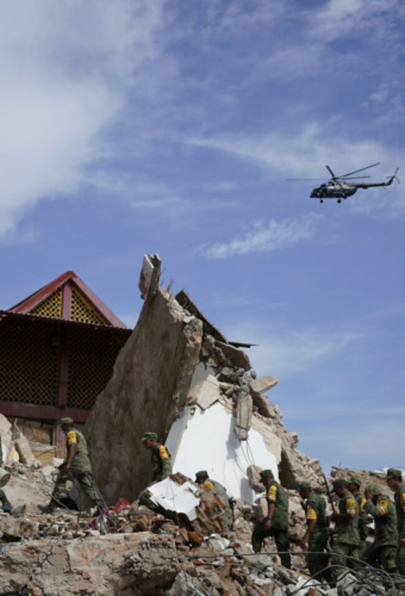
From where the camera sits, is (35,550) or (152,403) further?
(152,403)

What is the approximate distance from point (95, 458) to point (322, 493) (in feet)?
13.6

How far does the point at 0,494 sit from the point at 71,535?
9.78 ft

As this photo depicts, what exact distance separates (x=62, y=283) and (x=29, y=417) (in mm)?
3364

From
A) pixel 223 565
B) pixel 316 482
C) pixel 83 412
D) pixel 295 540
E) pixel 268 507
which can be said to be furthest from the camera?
pixel 83 412

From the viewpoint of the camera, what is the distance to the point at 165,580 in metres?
7.61

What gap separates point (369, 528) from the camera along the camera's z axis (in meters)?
12.9

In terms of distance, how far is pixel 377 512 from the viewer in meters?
10.7

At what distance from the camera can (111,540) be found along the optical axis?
7633 millimetres

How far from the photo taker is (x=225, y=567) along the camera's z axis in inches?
379

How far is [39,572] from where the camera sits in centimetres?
748

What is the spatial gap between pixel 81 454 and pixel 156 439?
1.18m

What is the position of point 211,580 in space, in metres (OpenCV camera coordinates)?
(0.09, 2.82, 9.12)

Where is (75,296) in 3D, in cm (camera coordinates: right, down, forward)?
(-302, -4, 2172)

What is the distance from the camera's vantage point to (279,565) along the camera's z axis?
10523mm

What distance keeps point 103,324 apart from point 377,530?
11242 millimetres

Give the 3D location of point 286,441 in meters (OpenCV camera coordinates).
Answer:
(1.48, 2.51, 16.05)

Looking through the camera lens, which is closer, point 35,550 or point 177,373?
point 35,550

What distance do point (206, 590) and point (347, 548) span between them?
8.81 ft

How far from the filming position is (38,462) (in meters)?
18.1

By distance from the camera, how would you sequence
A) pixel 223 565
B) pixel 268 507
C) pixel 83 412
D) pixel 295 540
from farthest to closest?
pixel 83 412 → pixel 295 540 → pixel 268 507 → pixel 223 565

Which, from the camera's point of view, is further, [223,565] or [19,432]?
[19,432]

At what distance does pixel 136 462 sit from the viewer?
1542 centimetres
